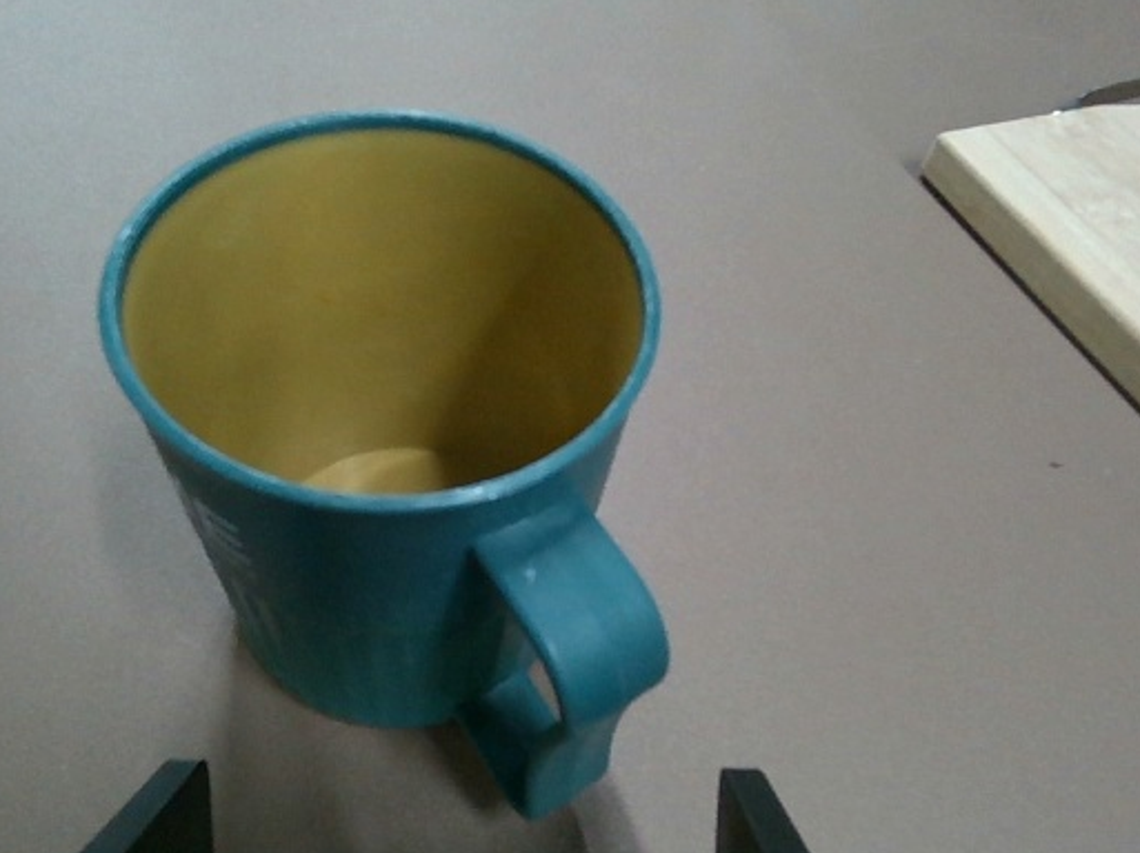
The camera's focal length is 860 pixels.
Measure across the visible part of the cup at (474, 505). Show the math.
Actual size ≈ 12.3 cm
Edge pixels: (288, 124), (604, 771)
Apparent size = √((604 - 288)² + (771 - 124)²) = 720 px
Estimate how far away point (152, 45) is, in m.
0.32
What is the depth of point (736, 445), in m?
0.24
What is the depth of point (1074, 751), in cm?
19.7
